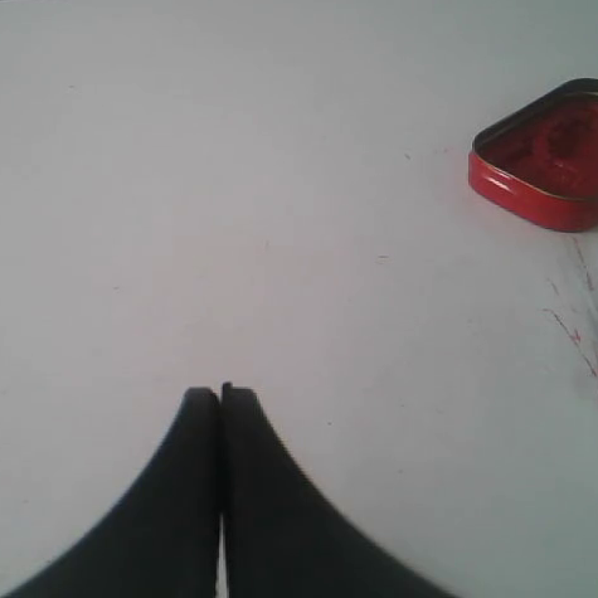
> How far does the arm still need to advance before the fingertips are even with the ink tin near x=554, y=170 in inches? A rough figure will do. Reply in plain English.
About 10 inches, forward only.
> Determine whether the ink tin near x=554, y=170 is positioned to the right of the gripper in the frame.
yes
